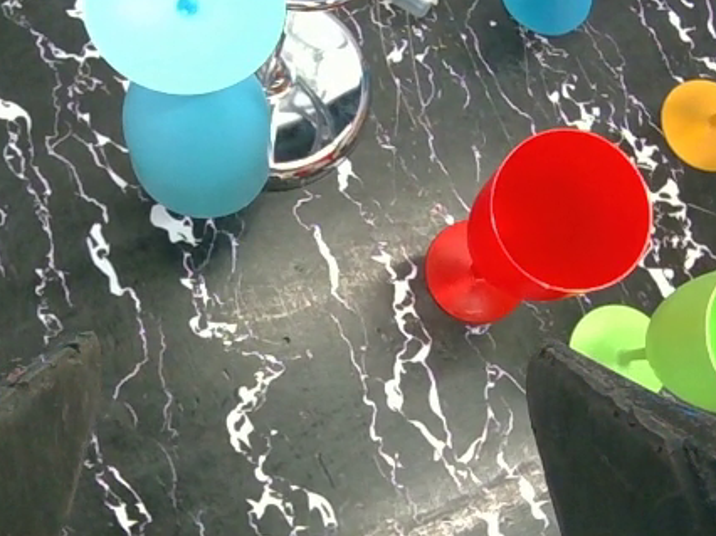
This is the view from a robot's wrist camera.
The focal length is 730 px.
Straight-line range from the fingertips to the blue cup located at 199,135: 8.5 in.
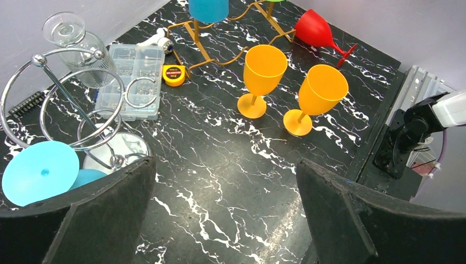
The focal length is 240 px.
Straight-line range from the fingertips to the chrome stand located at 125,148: 16.8 in.
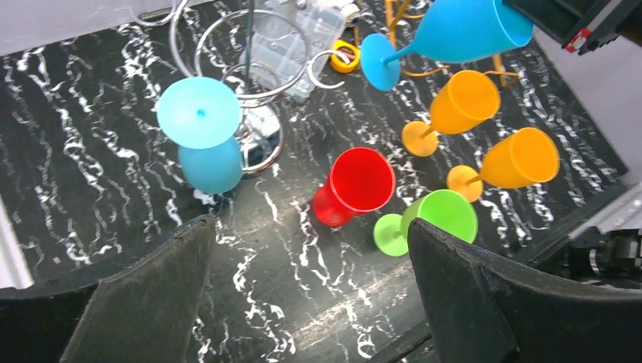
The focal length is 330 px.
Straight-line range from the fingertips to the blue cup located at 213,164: 10.4 in.
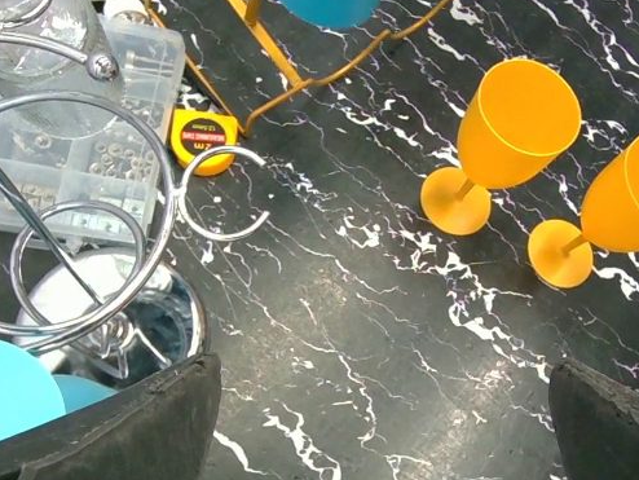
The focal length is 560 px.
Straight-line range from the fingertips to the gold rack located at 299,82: 17.3 in.
